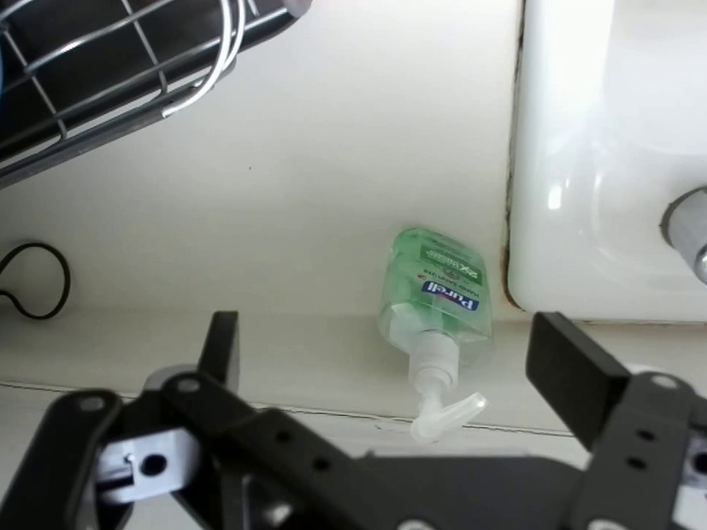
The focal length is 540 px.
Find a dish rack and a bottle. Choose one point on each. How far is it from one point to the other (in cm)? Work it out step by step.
Dish rack: at (104, 76), depth ~ 34.9 cm
Bottle: at (435, 297), depth ~ 32.6 cm
Difference across the image ~ 25.1 cm
Depth difference = 34.9 - 32.6 = 2.3 cm
Straight-line distance = sqrt(difference across the image**2 + depth difference**2) = sqrt(25.1**2 + 2.3**2) = 25.2 cm
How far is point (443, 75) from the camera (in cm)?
34.0
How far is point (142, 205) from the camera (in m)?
0.46
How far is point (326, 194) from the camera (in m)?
0.41
